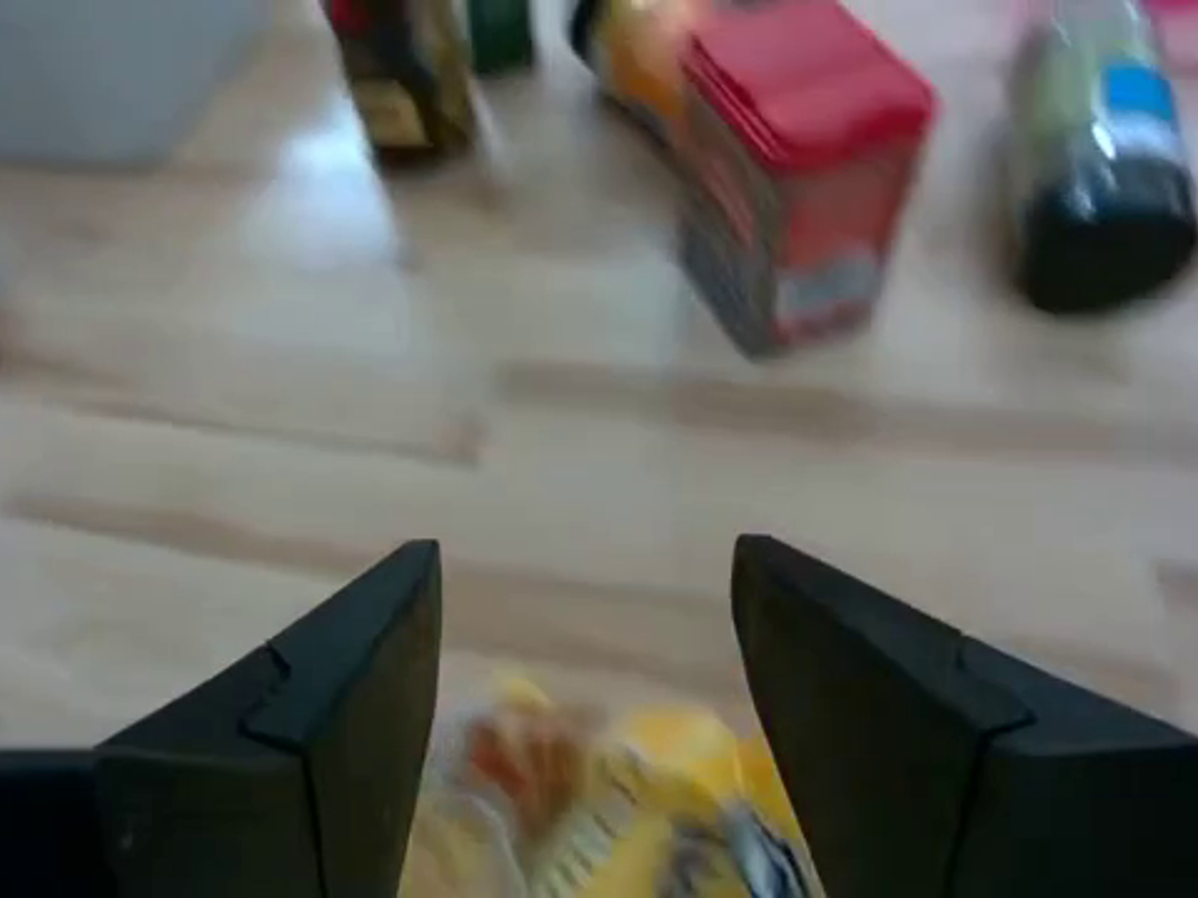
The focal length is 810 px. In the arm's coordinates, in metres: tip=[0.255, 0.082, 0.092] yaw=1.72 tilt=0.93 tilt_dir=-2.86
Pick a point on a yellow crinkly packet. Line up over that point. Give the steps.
Yellow crinkly packet: pixel (595, 774)
Spot straight below the gripper: (650, 746)
Offset right in the picture ≈ -0.008 m
Offset up in the picture ≈ -0.016 m
Picture right, in the arm's axes = (cos(yaw), sin(yaw)) = (cos(1.72), sin(1.72)) = (-0.149, 0.989)
Picture up, in the arm's axes = (-sin(yaw), cos(yaw)) = (-0.989, -0.149)
Move = offset right × picture right + offset up × picture up = -0.008 × (-0.149, 0.989) + (-0.016) × (-0.989, -0.149) = (0.017, -0.006) m
New position = tip + move = (0.255, 0.082) + (0.017, -0.006) = (0.272, 0.076) m
Length of the move = √(0.017² + (-0.006)²) = 0.018 m
Lined up before the move (within 0.02 m)? 0.018 < 0.02, so yes
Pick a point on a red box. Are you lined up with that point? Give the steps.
Red box: pixel (807, 150)
Spot straight below the gripper: (650, 746)
Offset right in the picture ≈ 0.051 m
Offset up in the picture ≈ 0.120 m
Picture right, in the arm's axes = (cos(yaw), sin(yaw)) = (cos(1.72), sin(1.72)) = (-0.149, 0.989)
Picture up, in the arm's axes = (-sin(yaw), cos(yaw)) = (-0.989, -0.149)
Move = offset right × picture right + offset up × picture up = 0.051 × (-0.149, 0.989) + 0.120 × (-0.989, -0.149) = (-0.126, 0.033) m
New position = tip + move = (0.255, 0.082) + (-0.126, 0.033) = (0.129, 0.115) m
Length of the move = √((-0.126)² + 0.033²) = 0.130 m
Lined up (within 0.02 m)? 0.130 ≥ 0.02, so no
